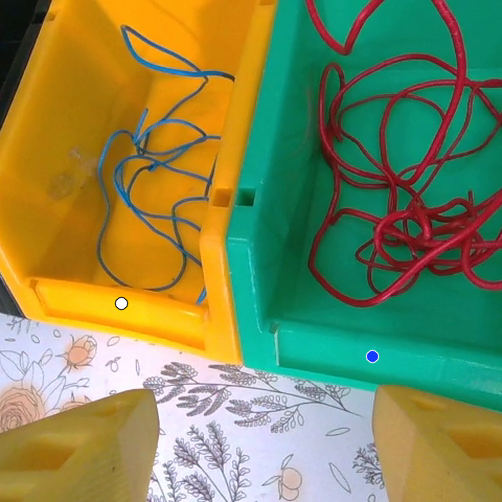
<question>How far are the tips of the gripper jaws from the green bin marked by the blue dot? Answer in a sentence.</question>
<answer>It measures 0.069 meters.</answer>
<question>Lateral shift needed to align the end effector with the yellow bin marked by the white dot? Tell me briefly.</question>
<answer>About 0.063 meters left, I think.</answer>
